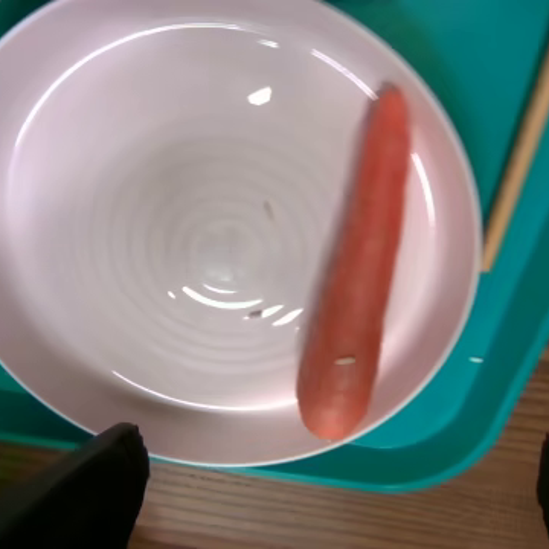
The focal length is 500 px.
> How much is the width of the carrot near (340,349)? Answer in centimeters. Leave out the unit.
2.4
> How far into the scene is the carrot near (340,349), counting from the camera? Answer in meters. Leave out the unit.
0.193
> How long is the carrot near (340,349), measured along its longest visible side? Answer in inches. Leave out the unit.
5.4
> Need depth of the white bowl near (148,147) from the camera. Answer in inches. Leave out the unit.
6.9
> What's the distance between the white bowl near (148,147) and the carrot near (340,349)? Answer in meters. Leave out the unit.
0.102
